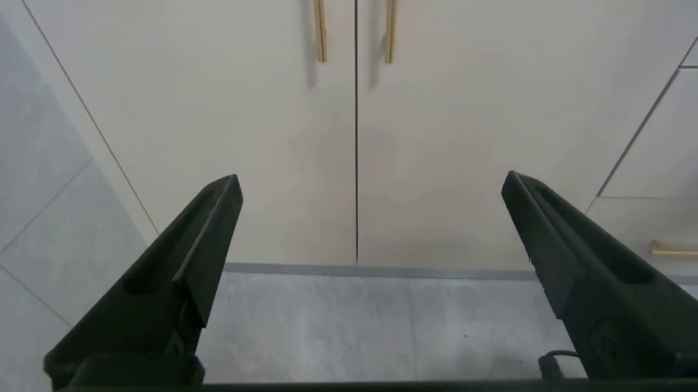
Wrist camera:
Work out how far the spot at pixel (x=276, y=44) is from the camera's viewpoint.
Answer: 43.2 centimeters
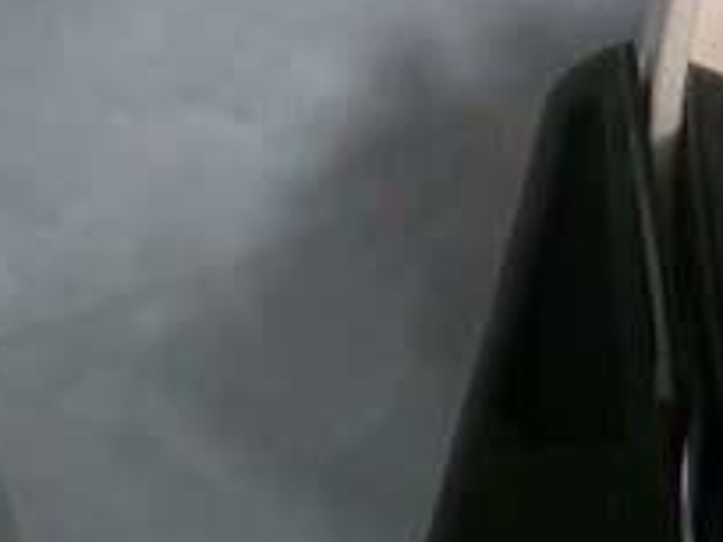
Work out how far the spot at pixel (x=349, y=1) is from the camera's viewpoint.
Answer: 64.9 centimeters
